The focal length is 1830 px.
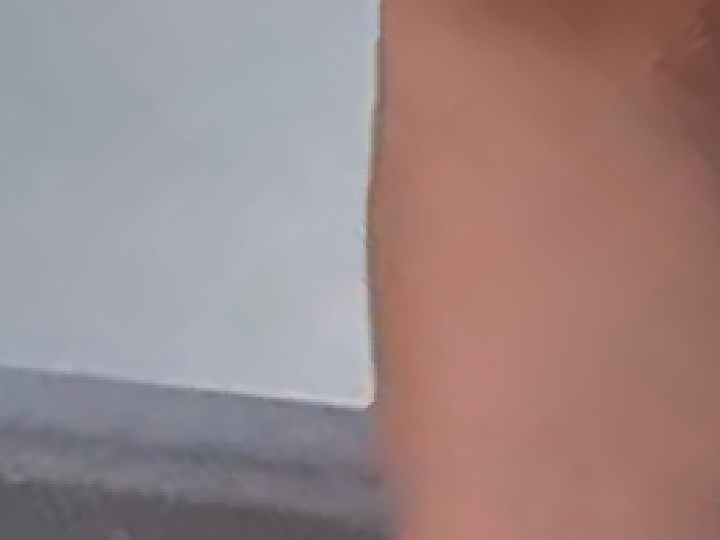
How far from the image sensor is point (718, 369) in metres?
0.38

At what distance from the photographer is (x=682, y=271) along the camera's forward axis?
1.229 feet

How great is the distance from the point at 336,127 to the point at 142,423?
1809mm

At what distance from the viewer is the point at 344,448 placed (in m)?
0.53

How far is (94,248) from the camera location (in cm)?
198.1

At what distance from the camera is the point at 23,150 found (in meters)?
1.87

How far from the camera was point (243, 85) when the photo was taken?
219.4 cm

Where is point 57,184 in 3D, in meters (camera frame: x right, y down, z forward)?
(-0.318, -0.091, 1.908)

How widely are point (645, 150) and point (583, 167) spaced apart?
0.52 inches

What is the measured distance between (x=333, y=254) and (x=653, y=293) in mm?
1865

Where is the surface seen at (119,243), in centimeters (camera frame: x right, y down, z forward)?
(-26.6, -3.0, 201.3)

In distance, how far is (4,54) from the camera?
181.6 cm

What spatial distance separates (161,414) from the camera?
525mm

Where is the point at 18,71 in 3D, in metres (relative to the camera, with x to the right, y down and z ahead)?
(-0.347, -0.202, 1.840)

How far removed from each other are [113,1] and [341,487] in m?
1.51

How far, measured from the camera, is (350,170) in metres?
2.35

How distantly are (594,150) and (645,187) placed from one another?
0.046 ft
